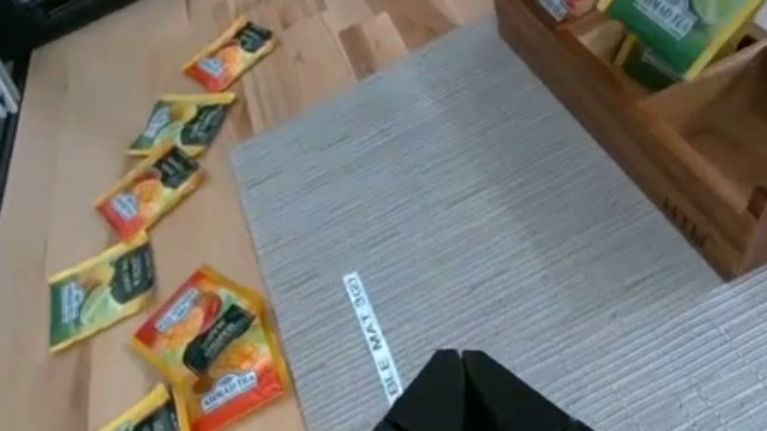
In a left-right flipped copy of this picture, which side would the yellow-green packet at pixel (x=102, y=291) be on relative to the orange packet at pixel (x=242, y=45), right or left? right
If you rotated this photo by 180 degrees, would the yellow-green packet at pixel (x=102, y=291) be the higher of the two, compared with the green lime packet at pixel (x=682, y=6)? yes
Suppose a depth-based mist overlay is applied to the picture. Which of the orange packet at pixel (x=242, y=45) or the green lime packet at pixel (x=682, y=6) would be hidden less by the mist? the green lime packet
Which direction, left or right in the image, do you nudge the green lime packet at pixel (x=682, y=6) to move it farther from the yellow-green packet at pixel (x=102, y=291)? right
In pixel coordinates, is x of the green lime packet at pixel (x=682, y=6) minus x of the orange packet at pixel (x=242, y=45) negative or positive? positive
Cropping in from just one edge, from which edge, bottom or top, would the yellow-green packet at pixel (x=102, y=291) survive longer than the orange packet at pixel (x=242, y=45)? top
